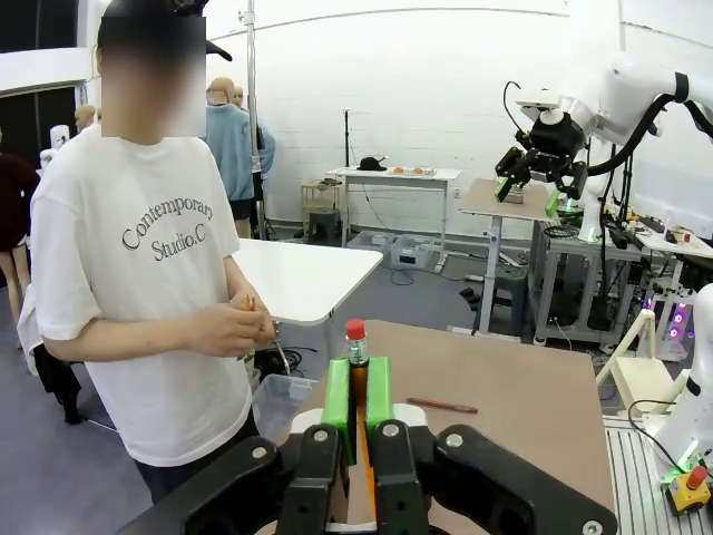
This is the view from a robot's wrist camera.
Find the distance between pixel (443, 65) and the camera.
A) 5.7 m
B) 8.9 m
C) 3.6 m
D) 13.9 m
-> C
What's nearer the camera in this picture, pixel (261, 50) or pixel (39, 478)?
A) pixel (261, 50)
B) pixel (39, 478)
-> B
How far apart are pixel (93, 461) and pixel (46, 472) in real space, point to point?
A) 0.1 m
B) 0.5 m
C) 0.3 m
D) 0.2 m
-> C
Looking at this photo, what's the depth of pixel (630, 280)?
A) 0.6 m
B) 2.1 m
C) 1.1 m
-> B
